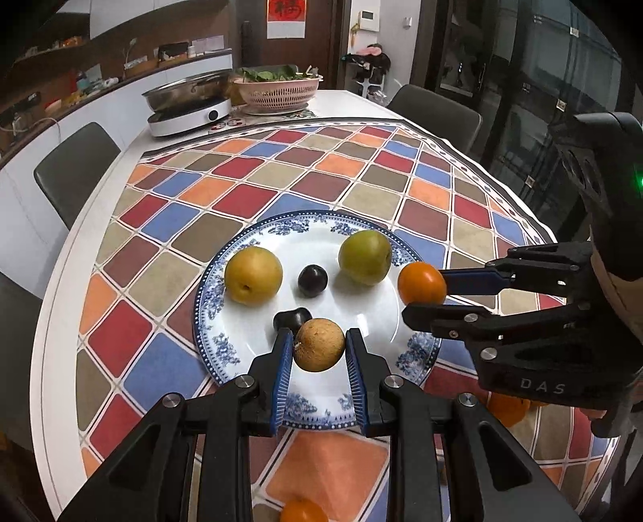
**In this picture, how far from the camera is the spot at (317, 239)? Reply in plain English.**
The depth is 25.8 centimeters.

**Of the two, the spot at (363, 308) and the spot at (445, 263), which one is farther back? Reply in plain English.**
My answer is the spot at (445, 263).

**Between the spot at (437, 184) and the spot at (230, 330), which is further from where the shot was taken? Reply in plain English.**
The spot at (437, 184) is further away.

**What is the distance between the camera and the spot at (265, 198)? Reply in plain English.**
Roughly 31.3 centimeters.

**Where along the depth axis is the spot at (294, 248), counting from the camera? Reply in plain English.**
It's 25.0 centimeters away.

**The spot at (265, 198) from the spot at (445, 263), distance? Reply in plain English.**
The distance is about 24.0 centimeters.

